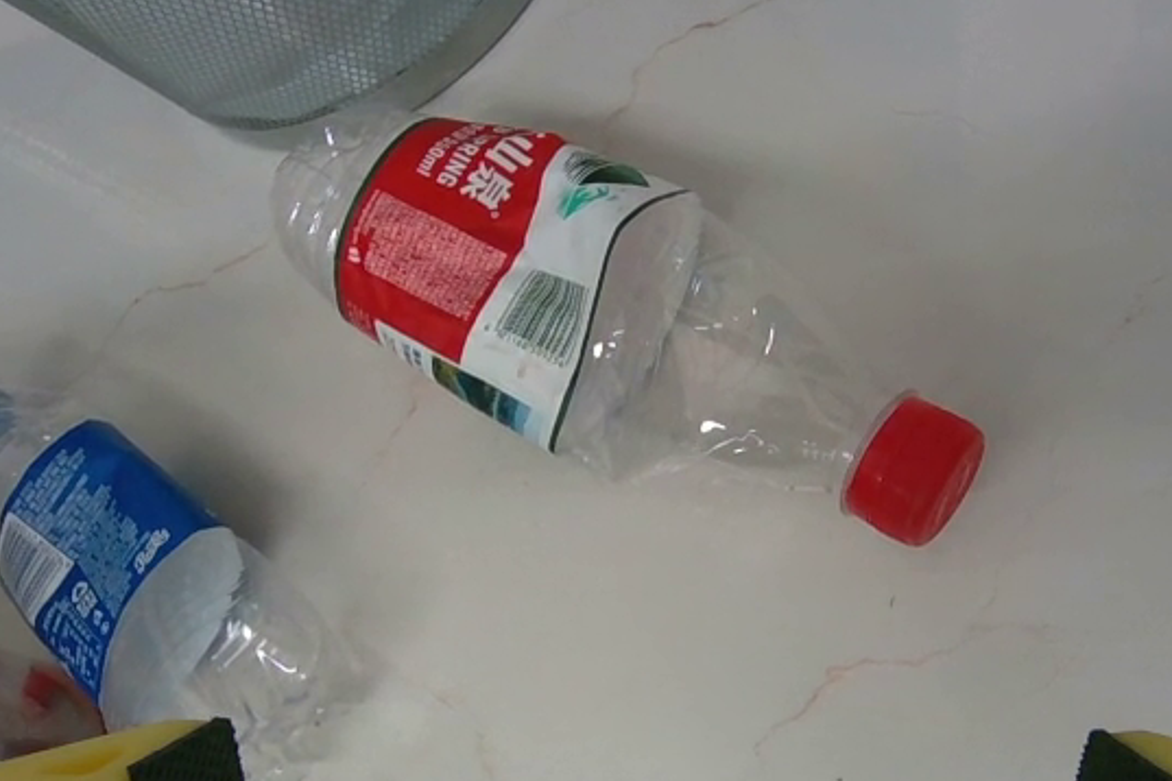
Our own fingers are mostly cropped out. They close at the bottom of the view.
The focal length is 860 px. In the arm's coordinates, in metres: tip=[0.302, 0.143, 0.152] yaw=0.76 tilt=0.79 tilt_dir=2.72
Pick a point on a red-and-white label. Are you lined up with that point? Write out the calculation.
Red-and-white label: pixel (479, 238)
Where the gripper would land if lowered vertically: (846, 721)
Offset right in the picture ≈ -0.090 m
Offset up in the picture ≈ 0.131 m
Picture right, in the arm's axes = (cos(yaw), sin(yaw)) = (cos(0.76), sin(0.76)) = (0.725, 0.689)
Picture up, in the arm's axes = (-sin(yaw), cos(yaw)) = (-0.689, 0.725)
Move = offset right × picture right + offset up × picture up = -0.090 × (0.725, 0.689) + 0.131 × (-0.689, 0.725) = (-0.156, 0.033) m
Target = tip + move = (0.302, 0.143) + (-0.156, 0.033) = (0.146, 0.176) m
Distance to move = √((-0.156)² + 0.033²) = 0.159 m
Lined up (within 0.02 m)? 0.159 ≥ 0.02, so no
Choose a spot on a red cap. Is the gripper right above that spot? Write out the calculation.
Red cap: pixel (915, 472)
Where the gripper would land if lowered vertically: (846, 721)
Offset right in the picture ≈ 0.023 m
Offset up in the picture ≈ 0.054 m
Picture right, in the arm's axes = (cos(yaw), sin(yaw)) = (cos(0.76), sin(0.76)) = (0.725, 0.689)
Picture up, in the arm's axes = (-sin(yaw), cos(yaw)) = (-0.689, 0.725)
Move = offset right × picture right + offset up × picture up = 0.023 × (0.725, 0.689) + 0.054 × (-0.689, 0.725) = (-0.021, 0.055) m
Target = tip + move = (0.302, 0.143) + (-0.021, 0.055) = (0.281, 0.198) m
Distance to move = √((-0.021)² + 0.055²) = 0.059 m
Lined up (within 0.02 m)? 0.059 ≥ 0.02, so no
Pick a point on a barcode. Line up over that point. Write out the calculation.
Barcode: pixel (31, 566)
Where the gripper would land if lowered vertically: (846, 721)
Offset right in the picture ≈ -0.258 m
Offset up in the picture ≈ 0.044 m
Picture right, in the arm's axes = (cos(yaw), sin(yaw)) = (cos(0.76), sin(0.76)) = (0.725, 0.689)
Picture up, in the arm's axes = (-sin(yaw), cos(yaw)) = (-0.689, 0.725)
Move = offset right × picture right + offset up × picture up = -0.258 × (0.725, 0.689) + 0.044 × (-0.689, 0.725) = (-0.217, -0.146) m
Target = tip + move = (0.302, 0.143) + (-0.217, -0.146) = (0.085, -0.003) m
Distance to move = √((-0.217)² + (-0.146)²) = 0.262 m
Already lined up (within 0.02 m)? 0.262 ≥ 0.02, so no
